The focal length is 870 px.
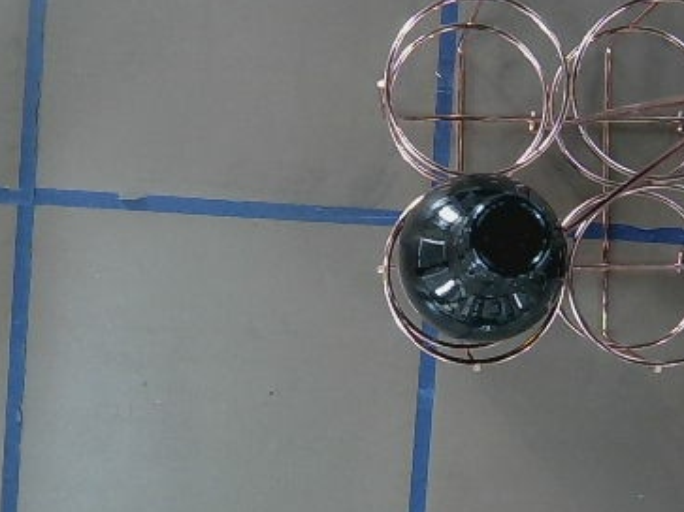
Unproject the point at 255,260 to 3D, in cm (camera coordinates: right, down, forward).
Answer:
(-5.1, 0.3, 52.6)

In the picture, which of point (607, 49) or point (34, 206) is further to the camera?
point (34, 206)

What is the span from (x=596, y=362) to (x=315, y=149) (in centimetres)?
21.1

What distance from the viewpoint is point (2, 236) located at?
53.9cm

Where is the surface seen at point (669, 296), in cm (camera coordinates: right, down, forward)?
(19.6, 2.4, 50.4)

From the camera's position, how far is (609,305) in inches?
19.99

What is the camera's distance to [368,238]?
52.0 cm

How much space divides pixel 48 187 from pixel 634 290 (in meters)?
0.354

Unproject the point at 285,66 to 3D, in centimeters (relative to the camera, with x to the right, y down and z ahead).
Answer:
(-3.3, -11.2, 52.2)

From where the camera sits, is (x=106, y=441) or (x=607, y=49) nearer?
(x=607, y=49)

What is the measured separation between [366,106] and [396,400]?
0.579ft

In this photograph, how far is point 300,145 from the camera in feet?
1.713

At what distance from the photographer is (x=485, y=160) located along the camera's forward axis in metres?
0.513

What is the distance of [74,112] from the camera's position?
53.3 cm

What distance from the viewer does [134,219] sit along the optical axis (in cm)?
53.2

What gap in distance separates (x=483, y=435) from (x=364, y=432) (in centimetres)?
7.1

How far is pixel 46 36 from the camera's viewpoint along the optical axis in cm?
53.3

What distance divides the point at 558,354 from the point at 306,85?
220 mm

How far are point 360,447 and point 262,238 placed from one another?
0.138 metres

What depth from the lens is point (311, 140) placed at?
52.1cm
